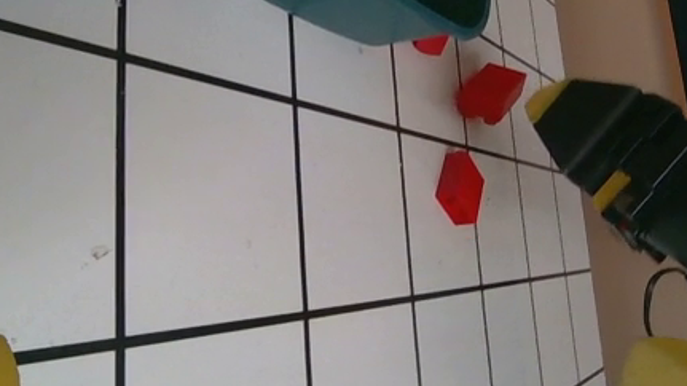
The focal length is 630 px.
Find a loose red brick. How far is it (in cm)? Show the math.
Location: (461, 185)
Edge pixels: (453, 223), (466, 152)
Size in the image = √((466 − 453)² + (223 − 152)²) = 72 px
Real size ≈ 4.8 cm
Depth = focal length × real size / size in the image = 630 × 4.8 / 72 = 42.0 cm
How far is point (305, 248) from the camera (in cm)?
29.4
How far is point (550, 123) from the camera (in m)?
0.36
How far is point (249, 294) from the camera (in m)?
0.26
